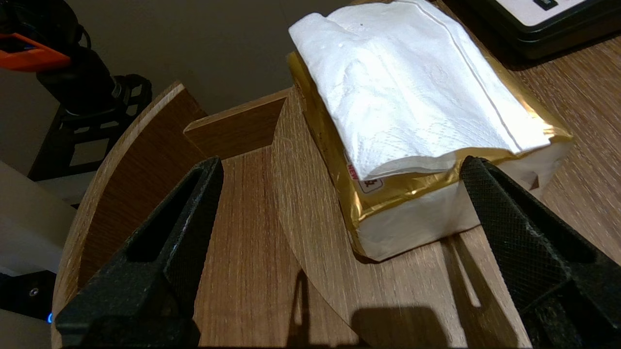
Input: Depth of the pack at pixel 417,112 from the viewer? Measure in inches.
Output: 4.9 in
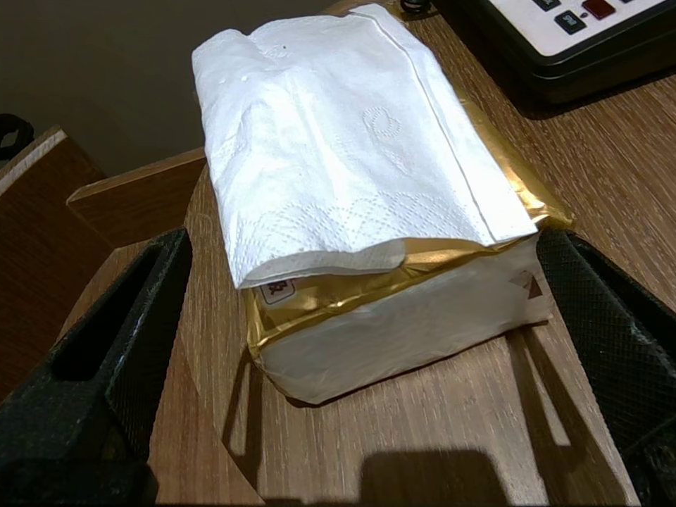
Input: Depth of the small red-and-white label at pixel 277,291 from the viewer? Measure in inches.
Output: 5.0 in
